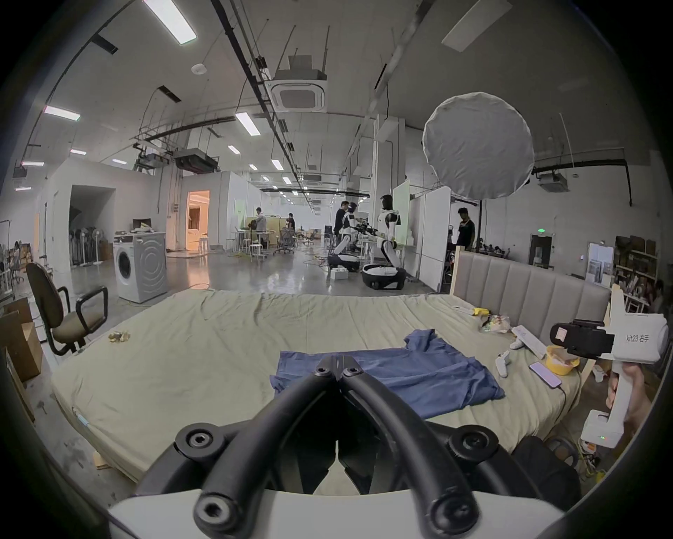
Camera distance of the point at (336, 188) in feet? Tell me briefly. Somewhere near 25.1 ft.
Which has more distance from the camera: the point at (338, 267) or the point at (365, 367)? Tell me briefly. The point at (338, 267) is more distant.
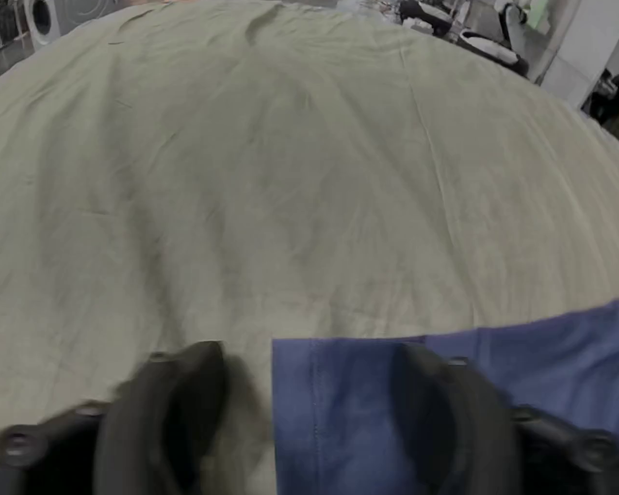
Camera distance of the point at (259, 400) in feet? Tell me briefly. Somewhere near 0.3 ft.
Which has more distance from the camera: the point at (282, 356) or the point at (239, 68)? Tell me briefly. The point at (239, 68) is more distant.
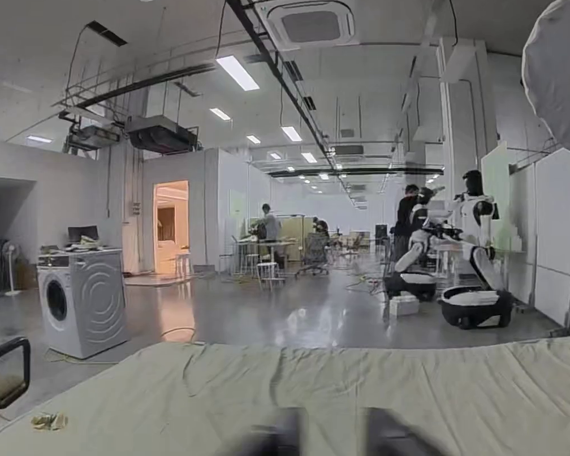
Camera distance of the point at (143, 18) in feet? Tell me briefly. Somewhere near 16.8 ft.
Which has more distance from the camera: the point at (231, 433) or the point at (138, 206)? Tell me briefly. The point at (138, 206) is more distant.
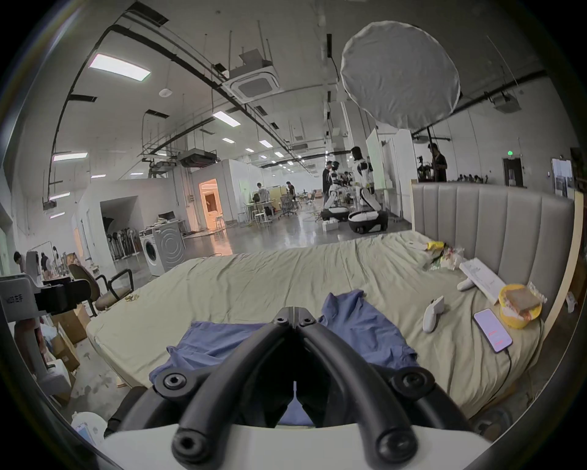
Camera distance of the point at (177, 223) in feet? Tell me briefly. Somewhere near 8.5 ft.
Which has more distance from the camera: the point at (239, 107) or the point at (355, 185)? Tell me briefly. The point at (239, 107) is more distant.
